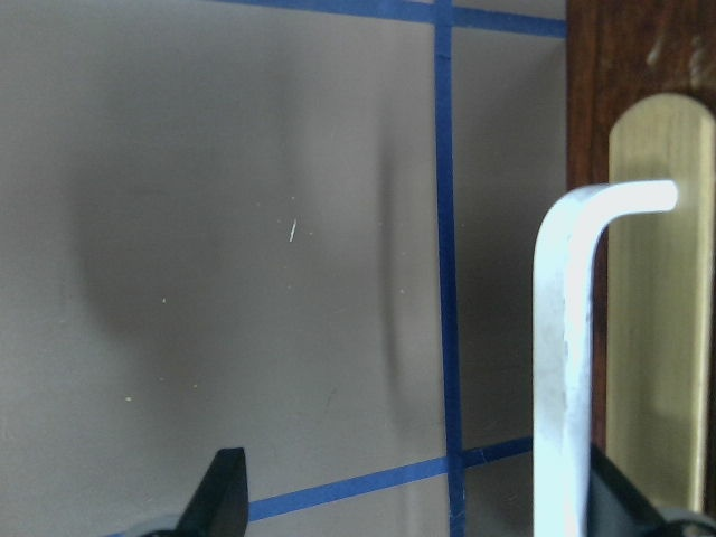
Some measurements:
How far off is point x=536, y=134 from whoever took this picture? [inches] I'd estimate 11.6 in.
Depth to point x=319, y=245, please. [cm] Estimated at 25.4 cm.
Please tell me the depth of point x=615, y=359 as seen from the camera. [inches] It's about 6.1 in away.
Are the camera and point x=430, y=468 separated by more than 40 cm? no
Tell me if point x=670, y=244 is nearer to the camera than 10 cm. no
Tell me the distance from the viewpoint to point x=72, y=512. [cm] Point x=72, y=512 sits about 22.3 cm away.
